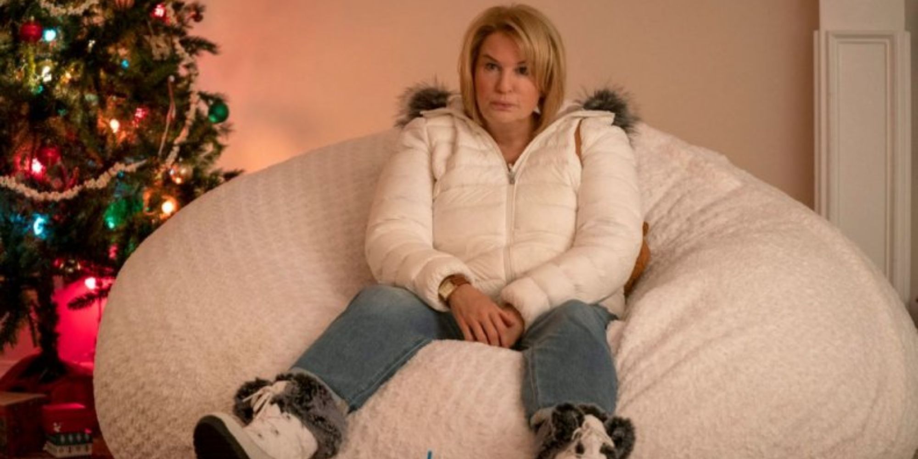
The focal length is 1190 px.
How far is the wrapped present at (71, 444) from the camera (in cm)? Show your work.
Edges: (44, 446), (92, 444)
Physical size ≈ 12.5 cm
Size in pixels = √((92 - 44)² + (446 - 444)²) = 48 px
Distance from the camera = focal length · physical size / size in pixels = 1190 · 12.5 / 48 = 309.9 cm
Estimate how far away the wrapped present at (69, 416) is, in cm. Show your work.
Edges: (41, 418), (95, 417)
Physical size ≈ 13.8 cm
Size in pixels = √((95 - 41)² + (418 - 417)²) = 54 px
Distance from the camera = focal length · physical size / size in pixels = 1190 · 13.8 / 54 = 304.1 cm
